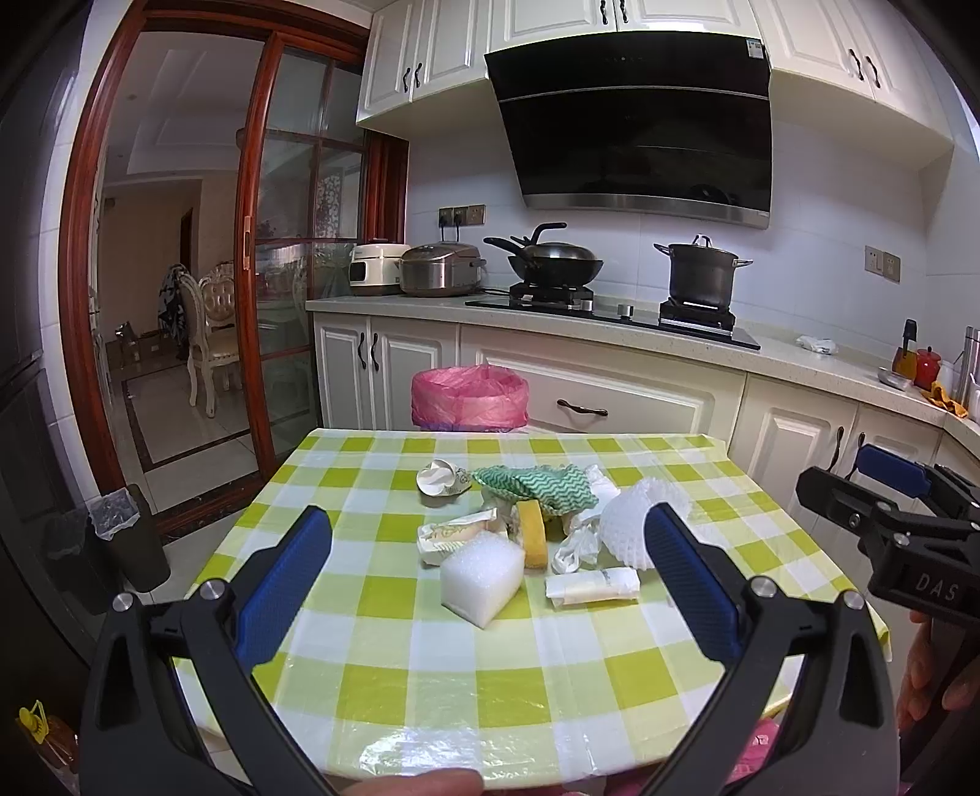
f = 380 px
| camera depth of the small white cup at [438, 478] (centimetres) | 49 |
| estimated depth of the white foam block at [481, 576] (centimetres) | 30 |
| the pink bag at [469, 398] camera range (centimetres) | 69 |
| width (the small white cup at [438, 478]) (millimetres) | 51 |
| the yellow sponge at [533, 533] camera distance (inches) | 14 |
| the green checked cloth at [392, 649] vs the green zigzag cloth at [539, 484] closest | green checked cloth |
